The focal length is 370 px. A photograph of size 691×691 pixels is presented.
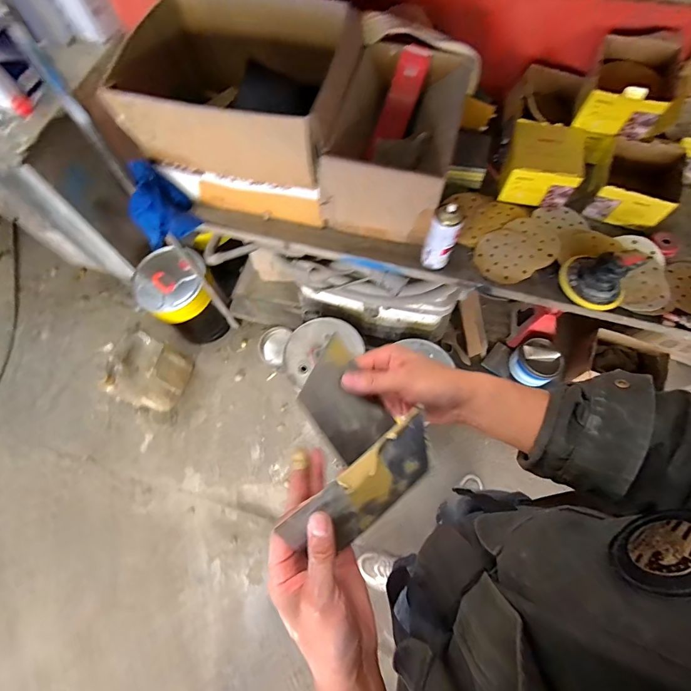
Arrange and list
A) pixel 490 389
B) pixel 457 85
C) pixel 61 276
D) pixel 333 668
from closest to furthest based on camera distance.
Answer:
pixel 333 668, pixel 490 389, pixel 457 85, pixel 61 276

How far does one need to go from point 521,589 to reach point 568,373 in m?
1.143

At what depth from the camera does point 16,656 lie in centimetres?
127.4

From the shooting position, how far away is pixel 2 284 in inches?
70.70

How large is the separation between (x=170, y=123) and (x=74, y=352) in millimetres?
1286

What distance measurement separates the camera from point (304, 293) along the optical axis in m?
1.264

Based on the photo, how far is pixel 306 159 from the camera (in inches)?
29.22

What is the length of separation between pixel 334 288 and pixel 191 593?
1171 millimetres

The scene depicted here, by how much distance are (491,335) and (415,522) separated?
738 millimetres

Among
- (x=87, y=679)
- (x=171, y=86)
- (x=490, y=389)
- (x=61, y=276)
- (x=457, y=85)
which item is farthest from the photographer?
(x=61, y=276)

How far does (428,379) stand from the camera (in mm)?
346

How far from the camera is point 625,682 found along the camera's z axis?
0.599 ft

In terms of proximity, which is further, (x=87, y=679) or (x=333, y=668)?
(x=87, y=679)

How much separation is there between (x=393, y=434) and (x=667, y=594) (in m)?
0.185

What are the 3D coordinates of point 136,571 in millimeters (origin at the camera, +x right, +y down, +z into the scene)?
(-752, 815, 1340)

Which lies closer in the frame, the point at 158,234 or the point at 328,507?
the point at 328,507

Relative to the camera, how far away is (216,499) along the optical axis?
4.697 ft

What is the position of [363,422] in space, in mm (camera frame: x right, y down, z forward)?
(18, 76, 367)

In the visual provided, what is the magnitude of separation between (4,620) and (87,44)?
1901mm

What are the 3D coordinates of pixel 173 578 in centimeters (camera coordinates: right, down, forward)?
(-61.4, 83.1, 132.5)

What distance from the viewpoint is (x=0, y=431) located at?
4.948 ft

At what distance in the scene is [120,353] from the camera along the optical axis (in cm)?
124.6

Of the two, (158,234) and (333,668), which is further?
(158,234)
